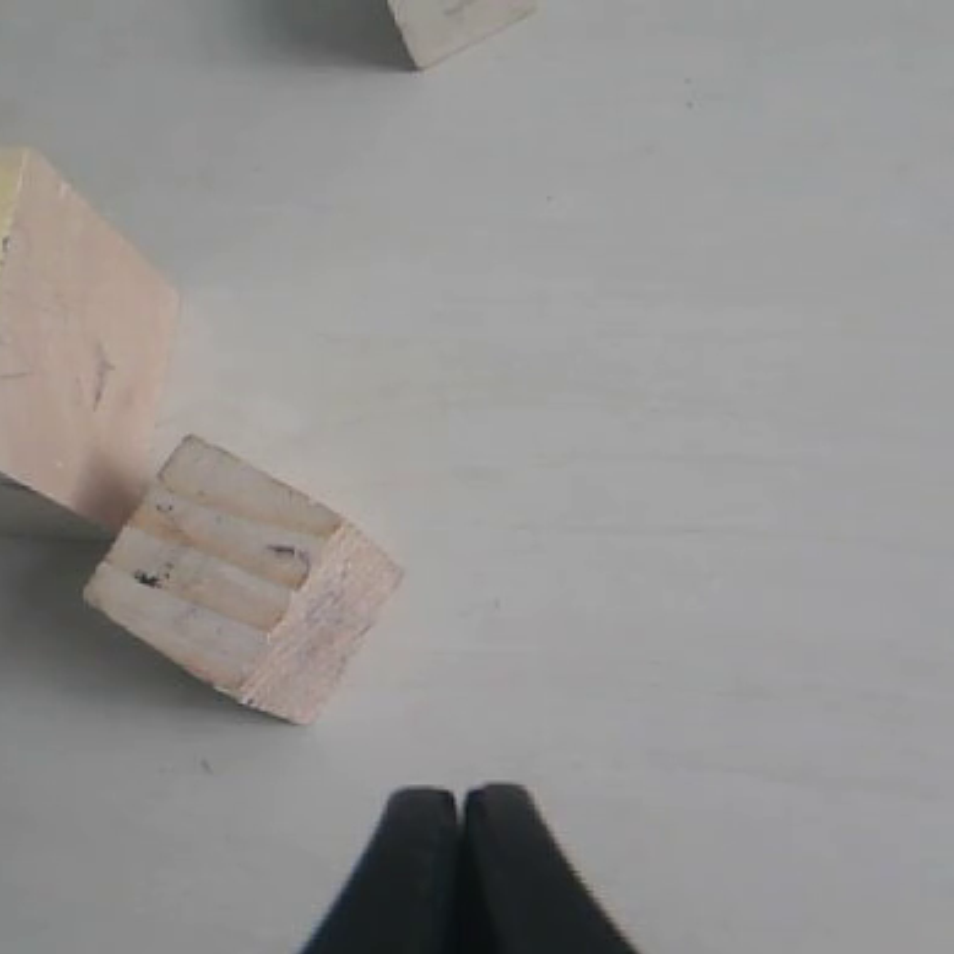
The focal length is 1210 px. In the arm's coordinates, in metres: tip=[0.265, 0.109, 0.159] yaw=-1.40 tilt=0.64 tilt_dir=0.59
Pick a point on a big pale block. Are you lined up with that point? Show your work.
Big pale block: pixel (35, 344)
Spot straight below the gripper: (651, 842)
Gap right in the image ≈ -0.146 m
Gap up in the image ≈ 0.120 m
Image right, in the arm's axes = (cos(yaw), sin(yaw)) = (cos(-1.40), sin(-1.40)) = (0.170, -0.985)
Image up, in the arm's axes = (-sin(yaw), cos(yaw)) = (0.985, 0.170)
Move = gap right × image right + gap up × image up = -0.146 × (0.170, -0.985) + 0.120 × (0.985, 0.170) = (0.093, 0.164) m
Target = tip + move = (0.265, 0.109) + (0.093, 0.164) = (0.358, 0.273) m
Distance to move = √(0.093² + 0.164²) = 0.189 m
Lined up (within 0.02 m)? 0.189 ≥ 0.02, so no
